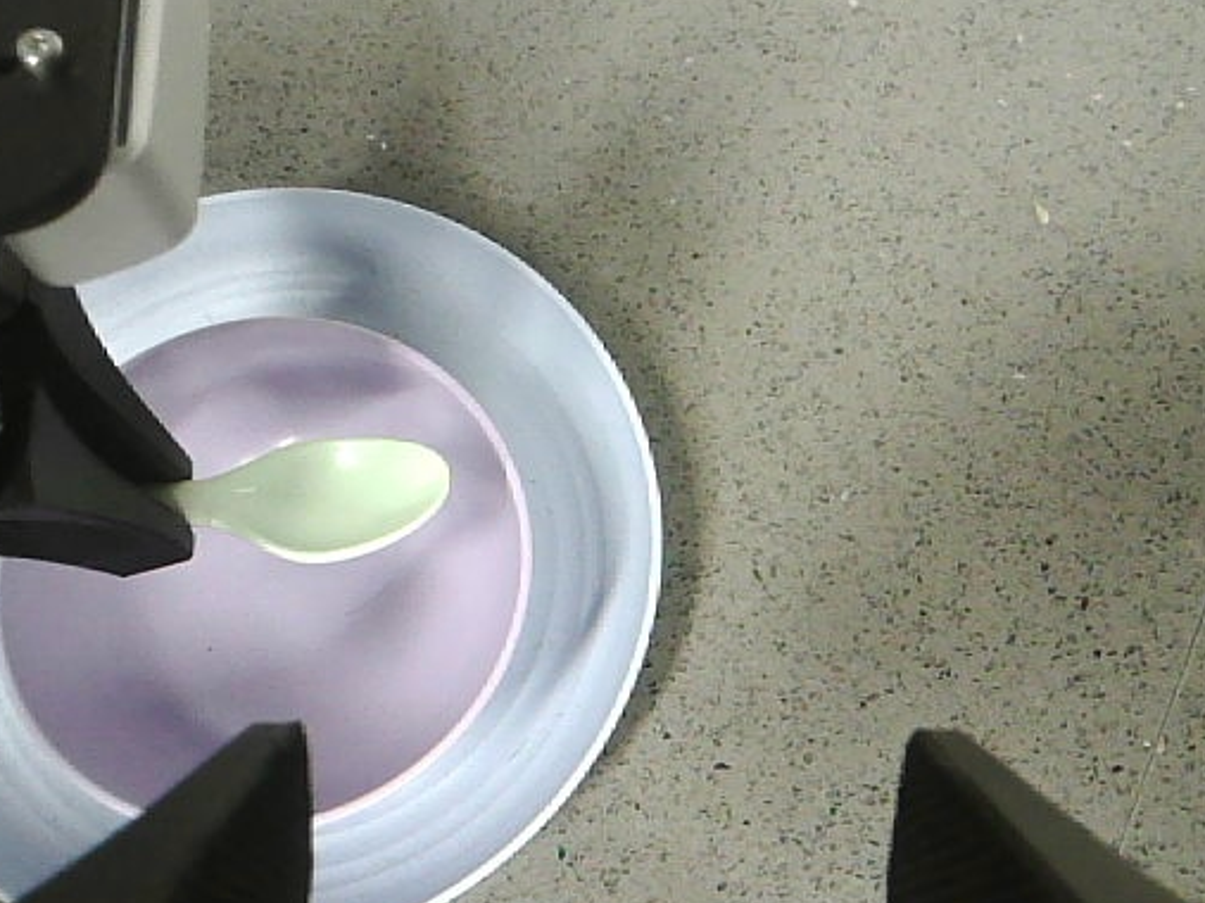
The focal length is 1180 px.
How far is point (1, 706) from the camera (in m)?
0.333
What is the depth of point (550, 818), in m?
0.335
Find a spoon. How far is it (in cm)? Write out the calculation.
Position in the image: (317, 502)
Opposite edges: (177, 507), (448, 496)
Apparent size = sqrt((448 - 177)^2 + (507 - 496)^2) = 271 px
Actual size ≈ 6.2 cm
Depth = focal length * actual size / apparent size = 1180 * 6.2 / 271 = 27.0 cm
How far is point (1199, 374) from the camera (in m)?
0.383
